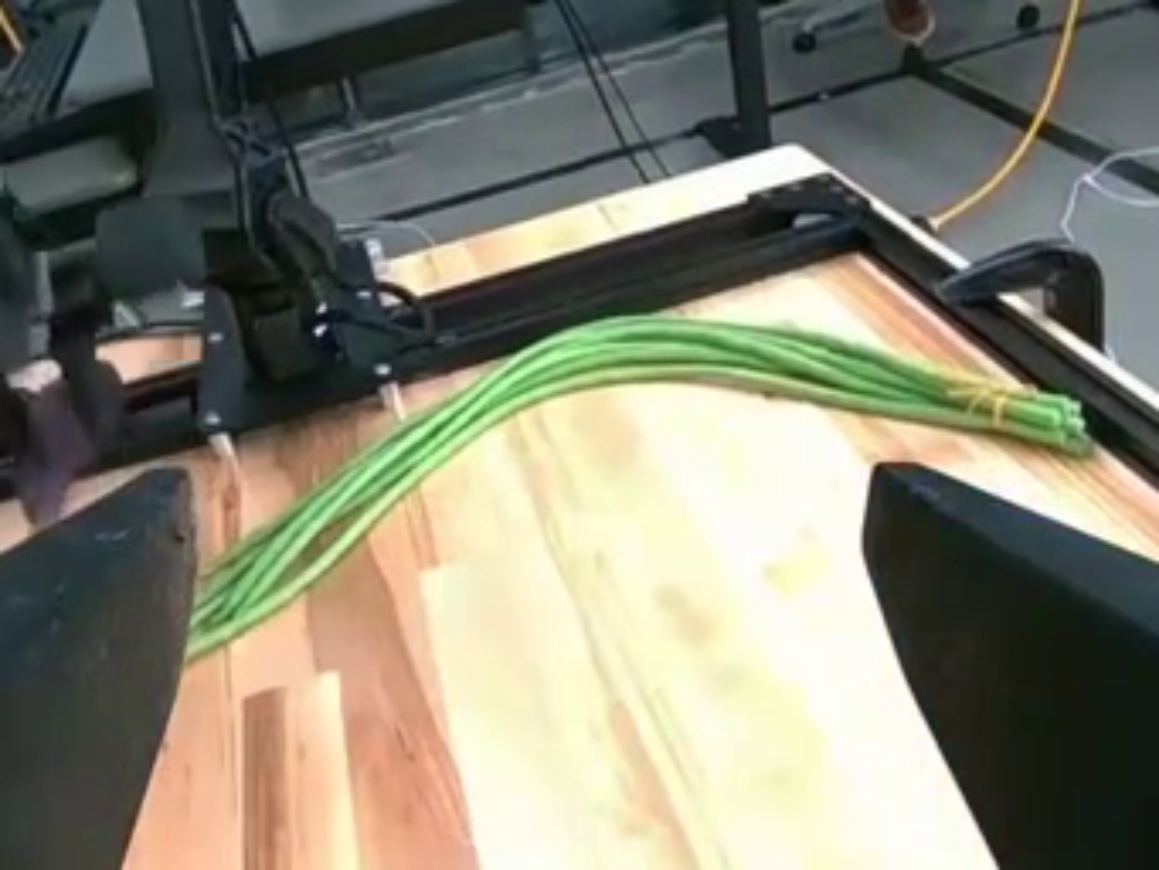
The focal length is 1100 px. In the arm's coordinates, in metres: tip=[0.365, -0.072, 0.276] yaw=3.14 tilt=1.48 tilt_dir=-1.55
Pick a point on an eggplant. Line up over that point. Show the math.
Eggplant: pixel (59, 443)
Spot straight below the gripper: below the picture
Gap right in the picture ≈ -0.219 m
Gap up in the picture ≈ 0.324 m
Picture right, in the arm's axes = (cos(yaw), sin(yaw)) = (cos(3.14), sin(3.14)) = (-1.000, 0.002)
Picture up, in the arm's axes = (-sin(yaw), cos(yaw)) = (-0.002, -1.000)
Move = gap right × picture right + gap up × picture up = -0.219 × (-1.000, 0.002) + 0.324 × (-0.002, -1.000) = (0.218, -0.324) m
Goal = tip + move = (0.365, -0.072) + (0.218, -0.324) = (0.583, -0.396) m
Distance to move = √(0.218² + (-0.324)²) = 0.391 m
Lined up to begin with (within 0.02 m)? 0.391 ≥ 0.02, so no
